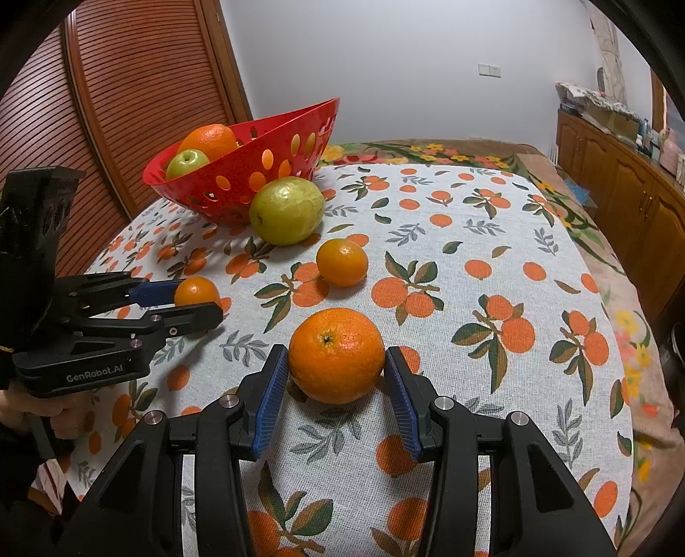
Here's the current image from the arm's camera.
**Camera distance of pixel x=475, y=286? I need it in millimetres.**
162 millimetres or so.

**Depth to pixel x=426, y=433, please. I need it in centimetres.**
That's 6.8 centimetres.

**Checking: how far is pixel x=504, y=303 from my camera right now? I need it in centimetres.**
Estimated at 14.8 centimetres.

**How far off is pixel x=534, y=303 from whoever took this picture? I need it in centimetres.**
Approximately 14.2 centimetres.

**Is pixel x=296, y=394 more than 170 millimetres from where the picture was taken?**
no

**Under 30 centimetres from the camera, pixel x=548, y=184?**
no

